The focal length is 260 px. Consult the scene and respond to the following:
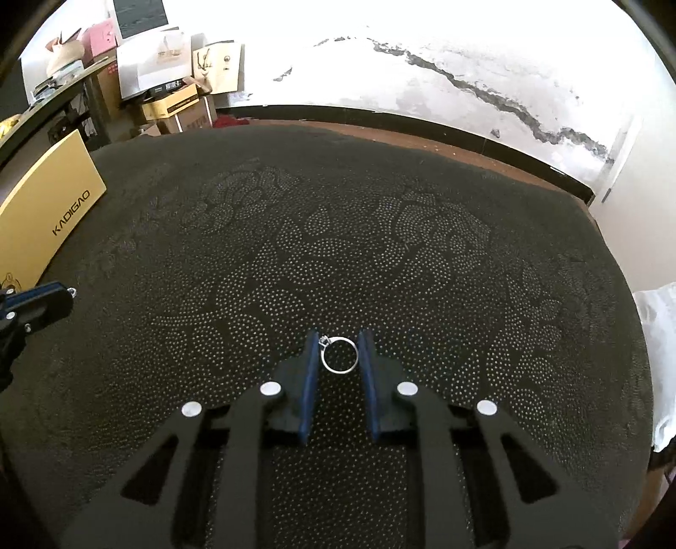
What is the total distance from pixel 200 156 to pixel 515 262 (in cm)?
34.3

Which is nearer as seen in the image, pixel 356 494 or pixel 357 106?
pixel 356 494

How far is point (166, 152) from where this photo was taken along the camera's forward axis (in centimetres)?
28.0

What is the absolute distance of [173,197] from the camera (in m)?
0.210

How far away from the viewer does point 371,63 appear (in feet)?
3.222

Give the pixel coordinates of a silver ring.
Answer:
(339, 356)

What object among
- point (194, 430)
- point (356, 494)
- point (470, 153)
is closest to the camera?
point (194, 430)

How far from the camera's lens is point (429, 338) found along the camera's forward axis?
13.3cm

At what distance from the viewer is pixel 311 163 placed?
0.231 metres

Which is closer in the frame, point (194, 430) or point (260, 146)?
point (194, 430)

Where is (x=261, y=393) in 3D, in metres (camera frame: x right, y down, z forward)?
(-0.025, 0.037, 0.075)

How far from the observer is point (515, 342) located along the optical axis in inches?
5.05

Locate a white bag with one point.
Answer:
(659, 338)

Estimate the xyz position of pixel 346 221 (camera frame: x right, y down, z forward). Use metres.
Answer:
(0.005, -0.040, 0.185)

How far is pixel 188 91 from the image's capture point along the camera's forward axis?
93.2cm

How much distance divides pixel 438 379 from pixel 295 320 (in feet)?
0.272

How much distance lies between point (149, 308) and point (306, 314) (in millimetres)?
110

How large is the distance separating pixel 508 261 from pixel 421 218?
0.076 metres

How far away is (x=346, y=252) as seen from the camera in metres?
0.168
